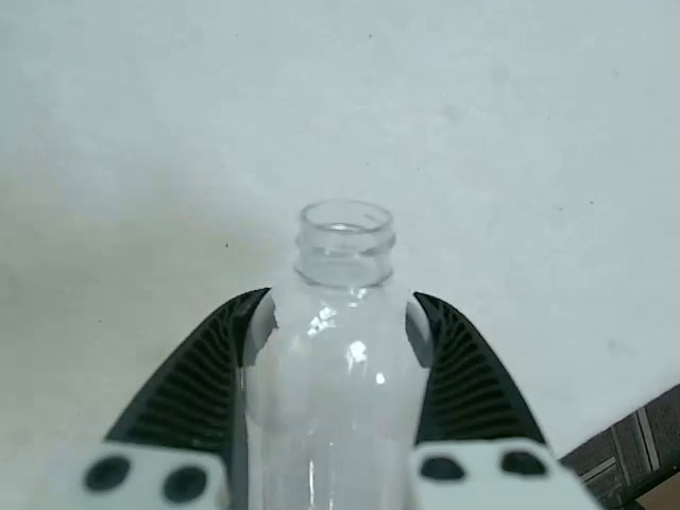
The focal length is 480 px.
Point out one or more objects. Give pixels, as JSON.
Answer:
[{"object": "uncapped bottle", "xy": [342, 250]}]

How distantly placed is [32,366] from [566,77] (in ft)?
0.70

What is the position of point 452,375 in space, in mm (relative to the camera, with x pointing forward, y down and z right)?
(99, 25, 22)

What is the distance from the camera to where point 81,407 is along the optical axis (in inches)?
6.33

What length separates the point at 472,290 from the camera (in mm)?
187

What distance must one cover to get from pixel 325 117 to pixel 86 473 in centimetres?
12.5

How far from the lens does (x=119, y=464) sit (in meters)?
0.07

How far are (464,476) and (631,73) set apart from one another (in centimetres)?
18.0

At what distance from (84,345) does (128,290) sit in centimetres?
2.3

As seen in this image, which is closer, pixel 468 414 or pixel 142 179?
pixel 468 414

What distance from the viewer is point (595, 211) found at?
0.19 meters

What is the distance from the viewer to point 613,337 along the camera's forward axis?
0.674ft

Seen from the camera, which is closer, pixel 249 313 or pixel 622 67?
pixel 249 313

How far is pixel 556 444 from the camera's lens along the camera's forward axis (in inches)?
8.13

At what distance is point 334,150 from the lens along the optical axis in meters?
0.17

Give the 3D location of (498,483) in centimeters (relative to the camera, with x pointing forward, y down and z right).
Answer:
(7.3, 3.5, 2.3)

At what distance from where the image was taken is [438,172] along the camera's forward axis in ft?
0.58
